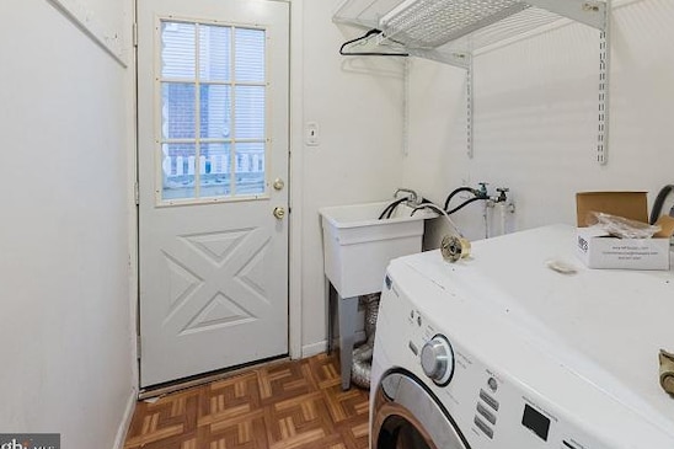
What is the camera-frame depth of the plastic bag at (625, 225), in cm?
86.2
